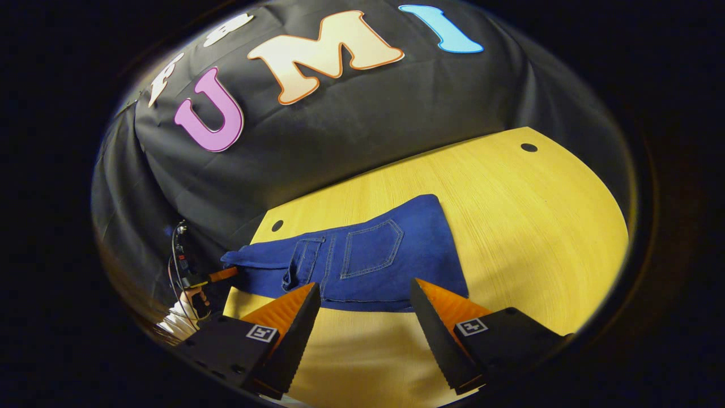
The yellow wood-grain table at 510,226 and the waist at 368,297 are 28.6 centimetres apart.
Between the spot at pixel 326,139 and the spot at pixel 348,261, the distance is 39.2 centimetres.
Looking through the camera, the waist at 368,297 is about 25.0 centimetres away.
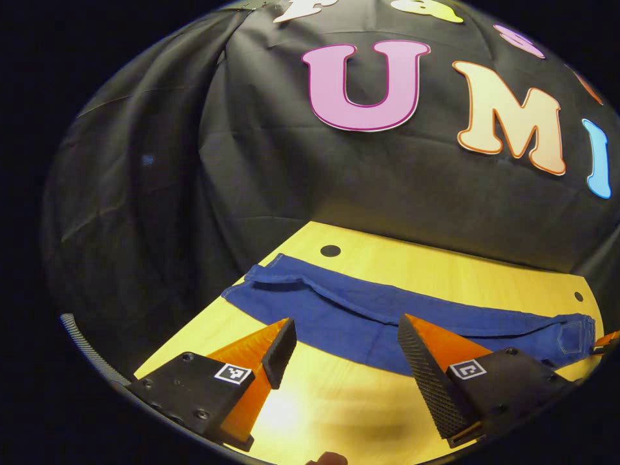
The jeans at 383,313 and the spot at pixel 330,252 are 25.1 centimetres apart.
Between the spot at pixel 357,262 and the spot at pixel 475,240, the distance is 33.2 centimetres.
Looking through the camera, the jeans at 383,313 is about 35.2 centimetres away.
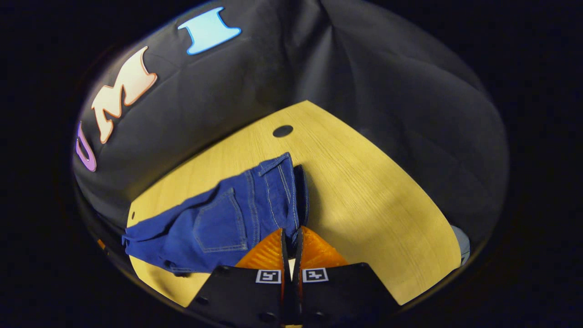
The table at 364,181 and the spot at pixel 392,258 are 14.7 centimetres apart.
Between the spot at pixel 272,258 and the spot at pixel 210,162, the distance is 39.8 centimetres.
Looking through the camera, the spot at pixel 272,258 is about 8.4 centimetres away.
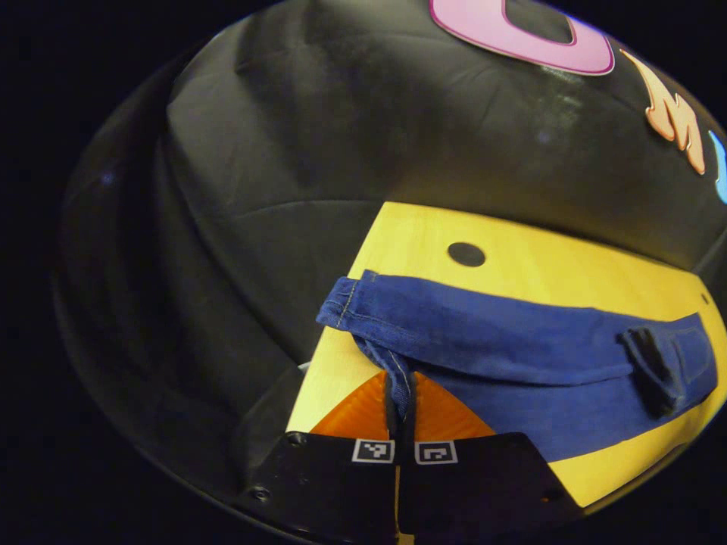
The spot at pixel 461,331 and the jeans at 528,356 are 7.1 centimetres apart.
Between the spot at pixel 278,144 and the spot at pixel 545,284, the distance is 49.4 centimetres.
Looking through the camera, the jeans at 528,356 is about 16.9 centimetres away.
